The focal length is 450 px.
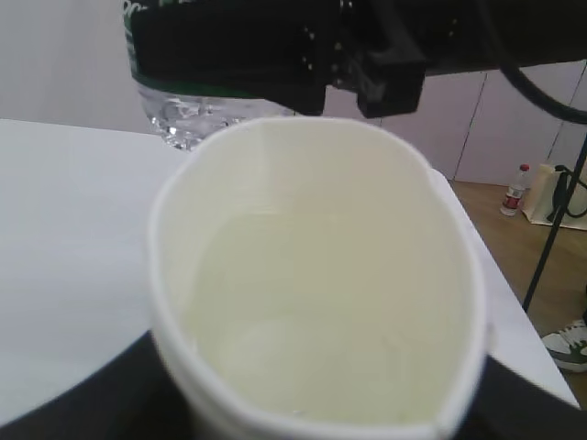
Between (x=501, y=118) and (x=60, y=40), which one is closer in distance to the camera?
(x=60, y=40)

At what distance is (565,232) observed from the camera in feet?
5.733

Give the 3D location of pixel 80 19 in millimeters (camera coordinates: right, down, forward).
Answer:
(-360, -313, 768)

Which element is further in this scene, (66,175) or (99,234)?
(66,175)

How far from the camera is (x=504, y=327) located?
302 mm

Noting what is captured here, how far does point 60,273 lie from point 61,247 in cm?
3.1

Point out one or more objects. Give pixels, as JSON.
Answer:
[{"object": "paper cup", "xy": [316, 274]}]

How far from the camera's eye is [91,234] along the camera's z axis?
0.339 metres

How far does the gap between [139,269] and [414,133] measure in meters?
1.789

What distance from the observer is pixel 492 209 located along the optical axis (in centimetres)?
185.7

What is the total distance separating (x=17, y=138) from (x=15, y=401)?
1.121 ft

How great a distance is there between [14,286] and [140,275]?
7.4 cm

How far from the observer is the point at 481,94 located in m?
1.852

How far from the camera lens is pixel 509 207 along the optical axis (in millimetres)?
1863

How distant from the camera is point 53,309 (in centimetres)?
27.0

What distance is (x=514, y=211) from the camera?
184.8 centimetres

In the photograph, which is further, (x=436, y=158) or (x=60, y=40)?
(x=436, y=158)

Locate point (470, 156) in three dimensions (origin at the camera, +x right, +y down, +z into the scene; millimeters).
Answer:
(773, -212, 1977)
